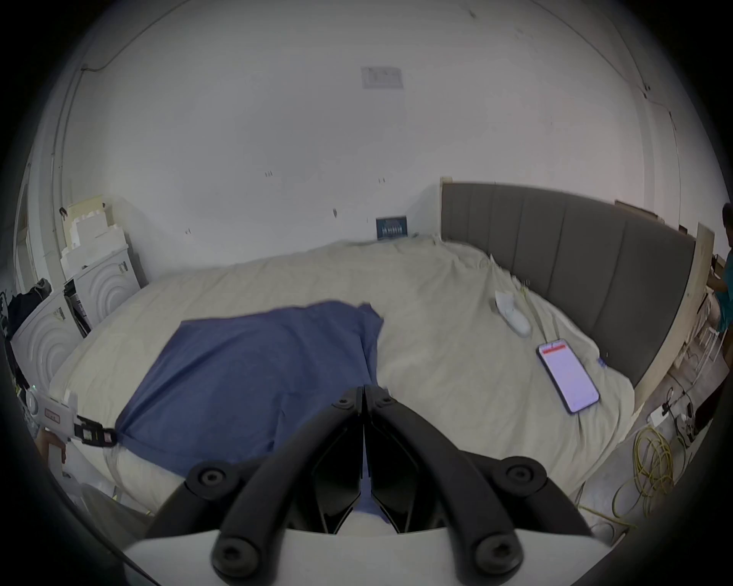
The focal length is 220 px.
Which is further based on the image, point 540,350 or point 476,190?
point 476,190

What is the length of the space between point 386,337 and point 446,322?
0.464 feet

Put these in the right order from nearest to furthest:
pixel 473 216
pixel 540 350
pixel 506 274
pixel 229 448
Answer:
1. pixel 229 448
2. pixel 540 350
3. pixel 506 274
4. pixel 473 216

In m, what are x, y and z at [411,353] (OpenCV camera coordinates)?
(0.086, 0.114, 0.402)

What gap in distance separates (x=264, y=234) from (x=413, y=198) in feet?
2.903

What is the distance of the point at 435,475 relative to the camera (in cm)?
4.4

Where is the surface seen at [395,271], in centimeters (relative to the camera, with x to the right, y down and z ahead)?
(9.5, -7.6, 71.9)

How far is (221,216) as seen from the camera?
1.059 metres

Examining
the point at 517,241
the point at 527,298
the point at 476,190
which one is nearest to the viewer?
the point at 527,298

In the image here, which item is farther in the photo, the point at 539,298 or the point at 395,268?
the point at 395,268

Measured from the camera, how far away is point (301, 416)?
28.8cm

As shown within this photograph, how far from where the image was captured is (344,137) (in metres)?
0.955

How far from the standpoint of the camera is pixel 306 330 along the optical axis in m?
0.455

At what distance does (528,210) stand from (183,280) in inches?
63.35

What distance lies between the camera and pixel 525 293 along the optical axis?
1.552 feet

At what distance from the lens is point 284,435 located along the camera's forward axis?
258mm

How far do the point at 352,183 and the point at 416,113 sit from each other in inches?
22.00

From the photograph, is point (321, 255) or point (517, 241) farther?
point (321, 255)

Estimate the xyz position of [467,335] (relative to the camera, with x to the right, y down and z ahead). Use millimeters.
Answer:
(210, 87, 419)

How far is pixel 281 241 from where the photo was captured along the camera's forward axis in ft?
3.864

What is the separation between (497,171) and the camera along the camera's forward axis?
3.554 ft

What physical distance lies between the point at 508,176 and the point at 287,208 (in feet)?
4.625

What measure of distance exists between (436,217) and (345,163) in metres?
0.609
